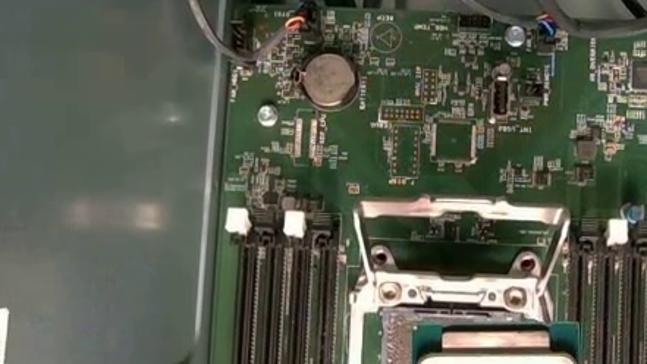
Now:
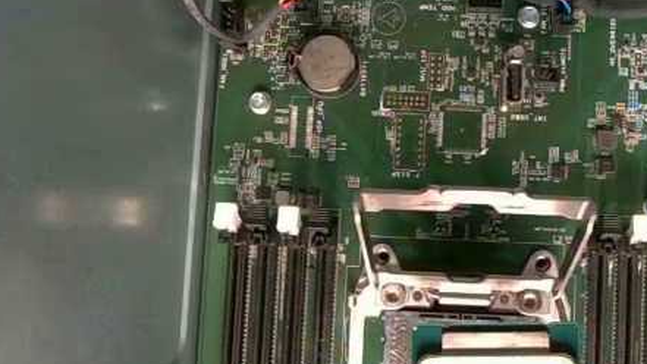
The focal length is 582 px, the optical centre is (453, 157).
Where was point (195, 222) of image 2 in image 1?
[209, 225]
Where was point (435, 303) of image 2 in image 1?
[428, 299]
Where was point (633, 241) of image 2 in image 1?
[609, 243]
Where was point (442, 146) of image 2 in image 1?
[435, 155]
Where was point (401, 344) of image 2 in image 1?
[397, 337]
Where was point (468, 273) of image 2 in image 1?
[459, 272]
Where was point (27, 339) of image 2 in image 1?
[68, 330]
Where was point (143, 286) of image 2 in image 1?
[163, 284]
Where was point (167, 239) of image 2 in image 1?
[184, 242]
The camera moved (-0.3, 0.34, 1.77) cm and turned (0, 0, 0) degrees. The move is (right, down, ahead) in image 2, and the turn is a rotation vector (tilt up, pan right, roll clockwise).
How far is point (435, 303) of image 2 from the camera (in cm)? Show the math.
In image 1: (428, 299)
Lens distortion: small
Corrected for the turn = (428, 299) rotated by (0, 0, 0) degrees = (428, 299)
Disparity in x = 428 − 435 = -7 px, too small to triangulate
Estimated depth ≈ 19.6 cm
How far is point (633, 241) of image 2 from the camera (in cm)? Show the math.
In image 1: (609, 243)
Lens distortion: small
Corrected for the turn = (609, 243) rotated by (0, 0, 0) degrees = (609, 243)
Disparity in x = 609 − 633 = -24 px
Pixels from centre = 609 − 453 = 156 px
Depth = (focal length × move right − pixels from centre × move ahead) ÷ disparity = (582 × (-0.3) − 156 × 1.77) ÷ (-24) = (-174.6 − 276.12) ÷ (-24) = -450.72 ÷ (-24) = 18.8 cm
